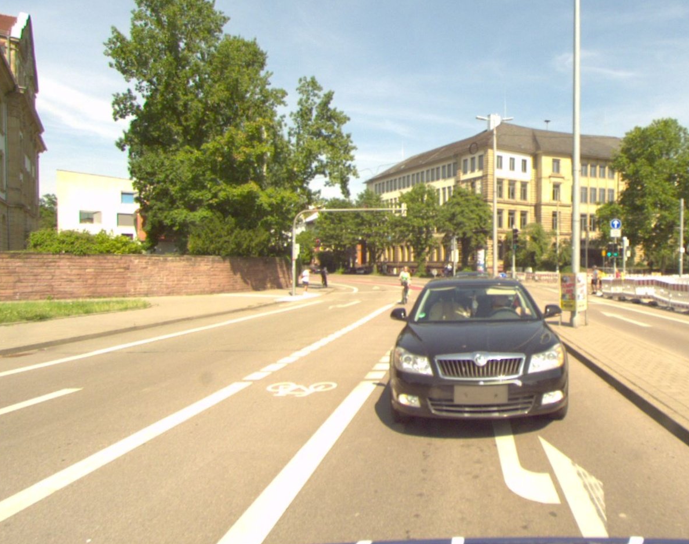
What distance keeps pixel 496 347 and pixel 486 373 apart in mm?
598

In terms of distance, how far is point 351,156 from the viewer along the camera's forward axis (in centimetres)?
3666

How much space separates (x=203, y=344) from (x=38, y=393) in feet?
15.5

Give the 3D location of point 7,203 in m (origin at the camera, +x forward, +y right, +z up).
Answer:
(45.78, -23.87, 5.06)

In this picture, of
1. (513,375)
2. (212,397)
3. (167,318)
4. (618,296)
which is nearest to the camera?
(513,375)

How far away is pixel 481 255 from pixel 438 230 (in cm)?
722

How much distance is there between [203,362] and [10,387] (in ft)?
9.21

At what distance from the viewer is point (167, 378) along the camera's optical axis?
941 centimetres

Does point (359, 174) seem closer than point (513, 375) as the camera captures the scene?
No

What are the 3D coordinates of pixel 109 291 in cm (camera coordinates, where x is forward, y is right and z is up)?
(2954, -1105, -99)

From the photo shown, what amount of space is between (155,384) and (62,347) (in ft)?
19.4

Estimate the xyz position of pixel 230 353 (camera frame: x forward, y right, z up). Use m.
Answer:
(11.67, -2.14, -1.69)

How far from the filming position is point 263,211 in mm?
37282

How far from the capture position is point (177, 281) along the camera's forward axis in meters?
32.2

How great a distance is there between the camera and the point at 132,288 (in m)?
30.3

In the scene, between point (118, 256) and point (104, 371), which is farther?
point (118, 256)

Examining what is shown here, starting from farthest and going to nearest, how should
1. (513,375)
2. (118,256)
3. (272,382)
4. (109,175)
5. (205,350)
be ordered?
(109,175) > (118,256) > (205,350) > (272,382) > (513,375)

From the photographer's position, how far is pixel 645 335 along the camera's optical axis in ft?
37.3

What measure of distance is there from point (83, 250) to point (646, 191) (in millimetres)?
57251

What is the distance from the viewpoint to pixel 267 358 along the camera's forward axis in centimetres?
1081

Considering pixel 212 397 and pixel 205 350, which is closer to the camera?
pixel 212 397

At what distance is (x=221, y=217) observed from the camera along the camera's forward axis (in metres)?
35.0

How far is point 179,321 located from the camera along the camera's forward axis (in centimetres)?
1872
